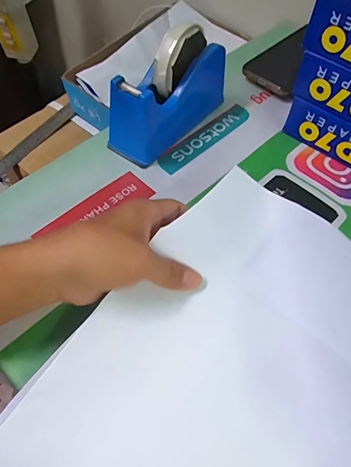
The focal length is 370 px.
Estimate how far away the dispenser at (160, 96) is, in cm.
40.9
